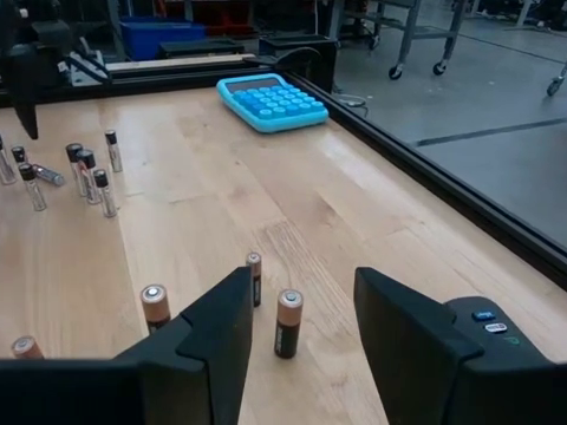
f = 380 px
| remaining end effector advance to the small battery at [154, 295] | 8.1 cm |
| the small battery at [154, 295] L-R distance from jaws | 7.3 cm left |
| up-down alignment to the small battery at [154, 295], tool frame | 5.7 cm down |
